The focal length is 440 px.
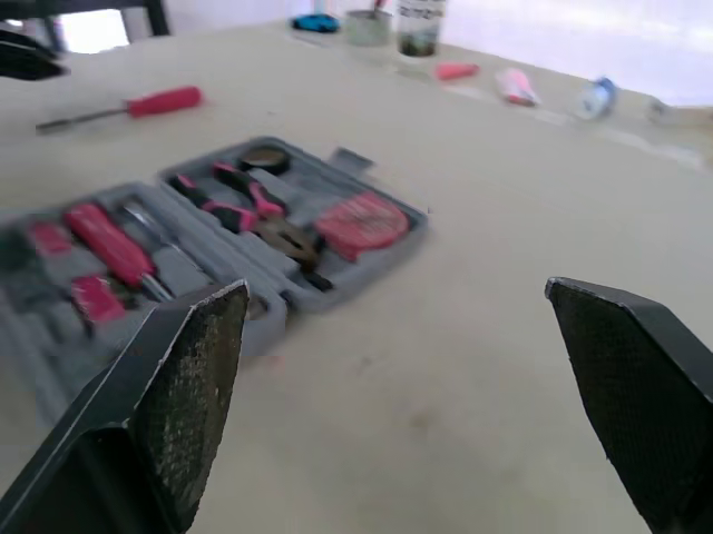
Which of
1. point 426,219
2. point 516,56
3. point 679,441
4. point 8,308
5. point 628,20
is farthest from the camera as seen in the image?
point 516,56

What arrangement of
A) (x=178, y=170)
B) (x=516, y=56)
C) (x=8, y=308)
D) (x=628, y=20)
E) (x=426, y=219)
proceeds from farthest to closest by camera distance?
1. (x=516, y=56)
2. (x=628, y=20)
3. (x=178, y=170)
4. (x=426, y=219)
5. (x=8, y=308)

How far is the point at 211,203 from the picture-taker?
0.323 meters

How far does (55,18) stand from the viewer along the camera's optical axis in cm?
100.2

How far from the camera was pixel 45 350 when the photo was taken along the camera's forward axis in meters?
0.223

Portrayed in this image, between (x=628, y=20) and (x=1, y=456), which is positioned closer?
(x=1, y=456)

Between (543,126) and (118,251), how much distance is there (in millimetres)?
467

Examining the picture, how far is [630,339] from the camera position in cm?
7.2

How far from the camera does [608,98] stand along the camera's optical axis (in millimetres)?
518

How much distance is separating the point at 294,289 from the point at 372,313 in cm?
4.9

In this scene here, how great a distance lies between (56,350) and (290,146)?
24.7cm

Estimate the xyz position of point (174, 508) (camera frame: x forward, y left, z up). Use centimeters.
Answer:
(6.3, 2.7, -3.6)

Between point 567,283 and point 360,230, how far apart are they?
0.211 m

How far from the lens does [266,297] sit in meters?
0.250

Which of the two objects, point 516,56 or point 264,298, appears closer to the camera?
point 264,298

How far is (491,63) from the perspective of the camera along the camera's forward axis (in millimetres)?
704

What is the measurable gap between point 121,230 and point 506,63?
640 mm

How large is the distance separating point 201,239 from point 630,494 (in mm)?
267

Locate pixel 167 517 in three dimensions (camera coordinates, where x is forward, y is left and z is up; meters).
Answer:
(0.062, 0.027, -0.036)

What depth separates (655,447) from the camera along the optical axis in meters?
0.066

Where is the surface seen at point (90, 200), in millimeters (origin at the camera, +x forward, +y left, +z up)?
(322, 200, 48)

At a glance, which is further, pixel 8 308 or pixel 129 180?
pixel 129 180

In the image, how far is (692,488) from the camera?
2.38 inches
